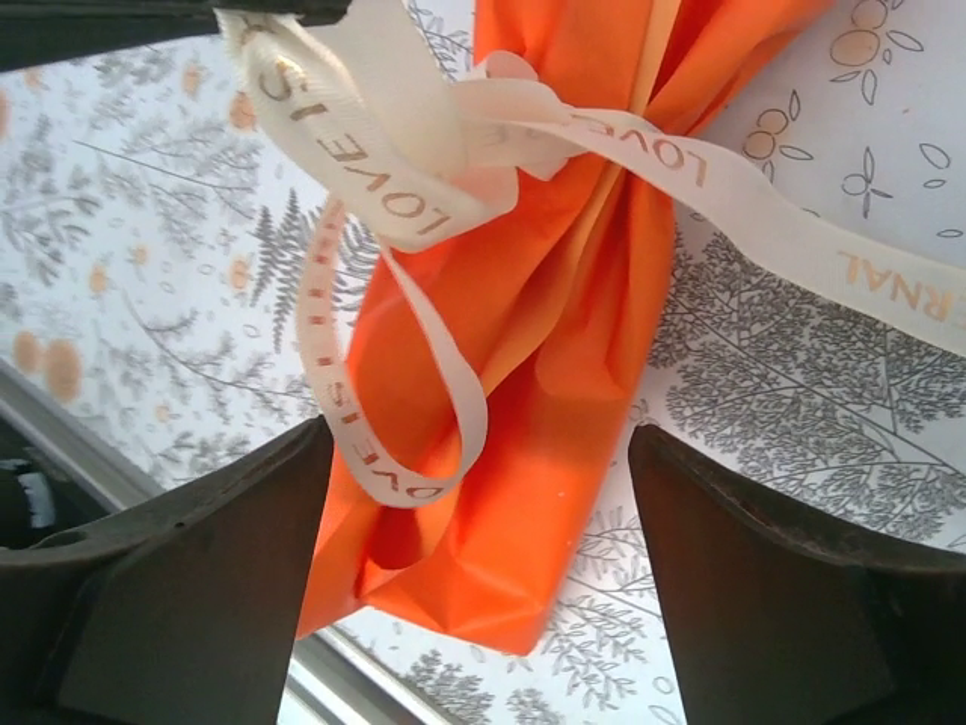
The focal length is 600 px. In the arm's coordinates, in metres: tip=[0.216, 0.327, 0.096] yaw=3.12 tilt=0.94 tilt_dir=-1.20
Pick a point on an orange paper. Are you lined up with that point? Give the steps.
Orange paper: pixel (559, 302)
Going straight down, the gripper lands at: (536, 420)
Error right in the picture ≈ 0.011 m
Error up in the picture ≈ 0.035 m
Picture right, in the arm's axes = (cos(yaw), sin(yaw)) = (cos(3.12), sin(3.12)) = (-1.000, 0.022)
Picture up, in the arm's axes = (-sin(yaw), cos(yaw)) = (-0.022, -1.000)
Move = error right · picture right + error up · picture up = 0.011 · (-1.000, 0.022) + 0.035 · (-0.022, -1.000) = (-0.012, -0.035) m
New position = tip + move = (0.216, 0.327) + (-0.012, -0.035) = (0.204, 0.292) m
Length of the move = √((-0.012)² + (-0.035)²) = 0.037 m
Lined up (within 0.02 m)? 0.037 ≥ 0.02, so no
